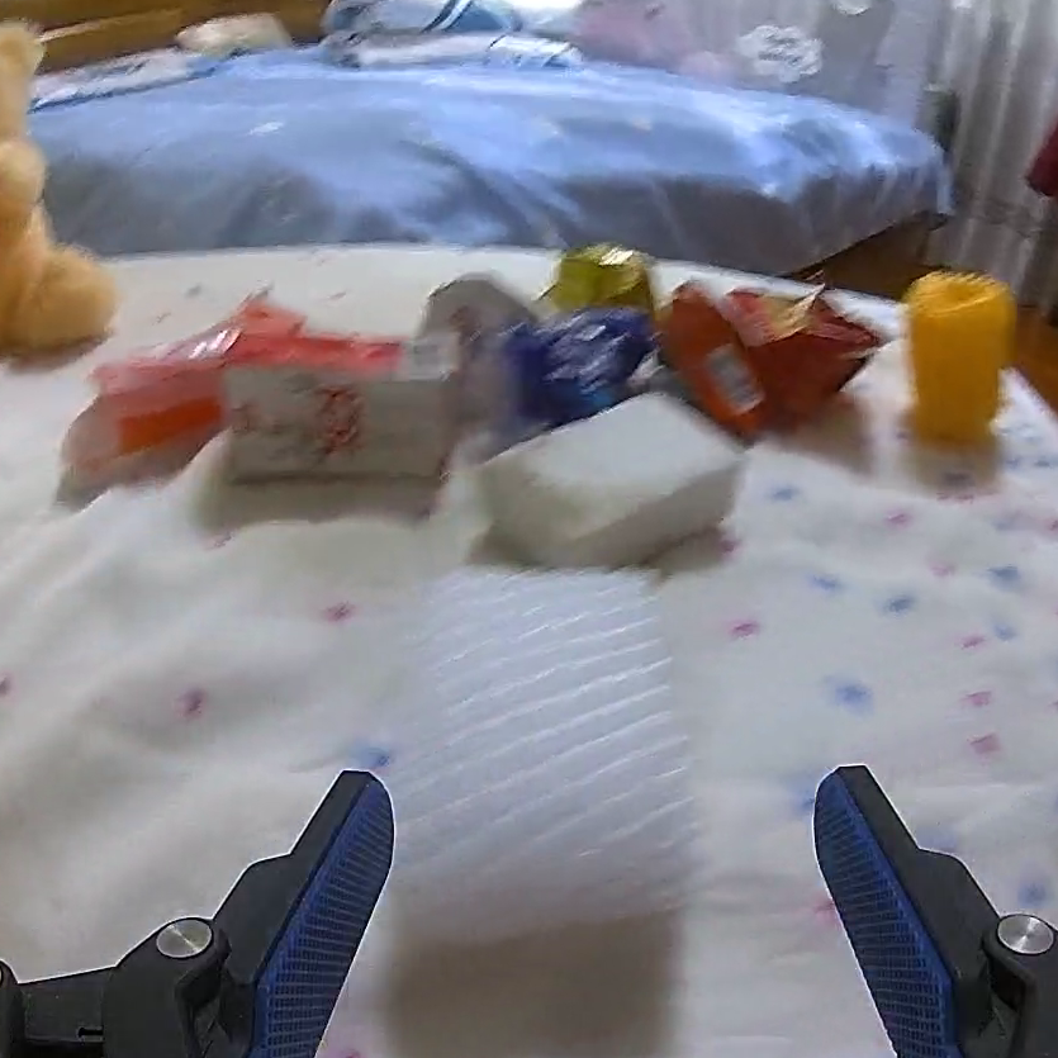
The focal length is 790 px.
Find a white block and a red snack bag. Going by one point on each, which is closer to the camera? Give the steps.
White block: pixel (612, 483), depth ≈ 26.5 cm
Red snack bag: pixel (758, 347), depth ≈ 36.5 cm
Depths: 26.5 < 36.5
Answer: white block
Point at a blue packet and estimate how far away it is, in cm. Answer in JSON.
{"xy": [574, 360], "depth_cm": 31.6}
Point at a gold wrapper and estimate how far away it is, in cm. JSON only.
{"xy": [606, 271], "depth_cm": 39.5}
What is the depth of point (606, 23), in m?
1.925
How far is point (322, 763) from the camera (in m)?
0.201
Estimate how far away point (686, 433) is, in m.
0.293
